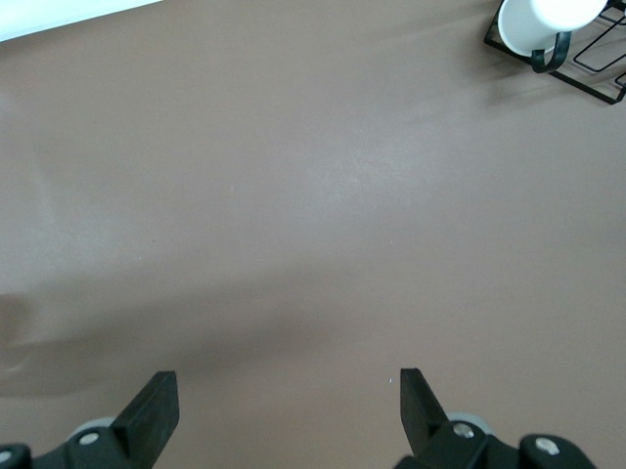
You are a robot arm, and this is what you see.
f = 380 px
[request] Give me the depth of the spot at (318, 427). Give it in centimetres. Digits only.
[reply] 62.1
[request] Work out how far the spot at (236, 153) is from the camera's viewpoint. Give it in centimetres. Digits only.
[reply] 59.7
[request] Depth reading at the spot at (300, 128) in centimetres? Digits only.
[reply] 59.2
[request] Let me know the depth of the spot at (28, 371). Give it in centimetres. Digits only.
[reply] 62.4
